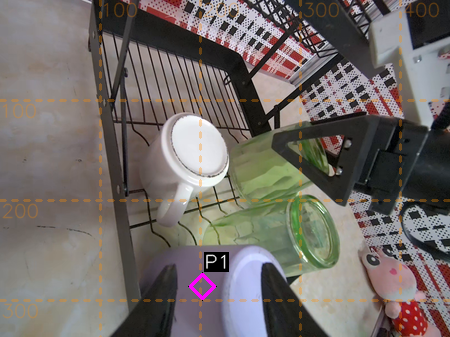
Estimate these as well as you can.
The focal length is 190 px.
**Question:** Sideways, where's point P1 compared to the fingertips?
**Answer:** 1.0 cm left.

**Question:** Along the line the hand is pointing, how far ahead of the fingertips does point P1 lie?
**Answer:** 1.4 cm.

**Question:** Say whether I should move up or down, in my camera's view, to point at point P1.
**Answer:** Down.

